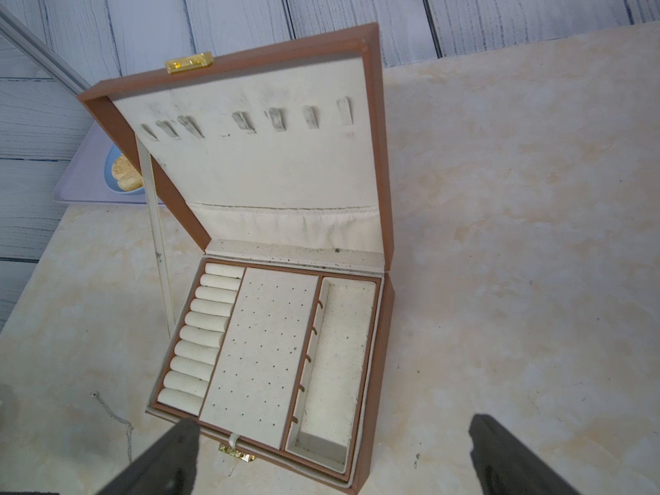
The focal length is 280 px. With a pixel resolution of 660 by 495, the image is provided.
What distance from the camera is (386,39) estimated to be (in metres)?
0.438

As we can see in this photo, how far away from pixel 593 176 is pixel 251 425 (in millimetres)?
405

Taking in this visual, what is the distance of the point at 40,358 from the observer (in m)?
0.429

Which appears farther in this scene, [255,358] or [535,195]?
[535,195]

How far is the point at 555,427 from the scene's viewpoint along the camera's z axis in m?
0.220

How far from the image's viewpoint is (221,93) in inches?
7.65

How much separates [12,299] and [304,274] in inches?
24.59

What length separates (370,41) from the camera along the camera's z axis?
0.142m

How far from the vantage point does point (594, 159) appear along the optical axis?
0.964ft

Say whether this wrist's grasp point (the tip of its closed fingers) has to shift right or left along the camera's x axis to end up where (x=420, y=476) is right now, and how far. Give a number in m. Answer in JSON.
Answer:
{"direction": "right", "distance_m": 0.078}

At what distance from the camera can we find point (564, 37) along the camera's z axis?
0.364 metres

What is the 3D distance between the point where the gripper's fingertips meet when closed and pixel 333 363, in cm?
15.7

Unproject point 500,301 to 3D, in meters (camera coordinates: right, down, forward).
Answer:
(0.168, 0.051, 0.269)

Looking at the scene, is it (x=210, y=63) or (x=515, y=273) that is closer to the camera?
(x=210, y=63)

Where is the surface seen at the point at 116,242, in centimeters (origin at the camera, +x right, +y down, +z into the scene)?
(-36.5, -0.7, 47.9)

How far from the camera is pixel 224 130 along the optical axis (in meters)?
0.219

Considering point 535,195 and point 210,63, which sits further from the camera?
point 535,195

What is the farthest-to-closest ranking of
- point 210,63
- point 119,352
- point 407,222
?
point 119,352 > point 407,222 > point 210,63

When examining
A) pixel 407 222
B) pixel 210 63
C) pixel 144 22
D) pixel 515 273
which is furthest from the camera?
pixel 144 22

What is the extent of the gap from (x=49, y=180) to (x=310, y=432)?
70.6cm

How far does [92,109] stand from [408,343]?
0.331 meters

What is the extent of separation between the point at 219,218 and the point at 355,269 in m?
0.157

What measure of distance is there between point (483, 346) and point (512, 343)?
0.025 m

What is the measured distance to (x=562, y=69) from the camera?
0.347m

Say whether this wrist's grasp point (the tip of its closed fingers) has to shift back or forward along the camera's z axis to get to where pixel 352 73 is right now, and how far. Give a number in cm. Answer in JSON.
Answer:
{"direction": "forward", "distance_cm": 6.6}

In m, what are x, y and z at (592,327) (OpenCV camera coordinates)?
(0.233, 0.066, 0.239)

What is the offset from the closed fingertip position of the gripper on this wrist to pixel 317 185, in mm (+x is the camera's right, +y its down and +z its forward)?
(-12, -102, 139)
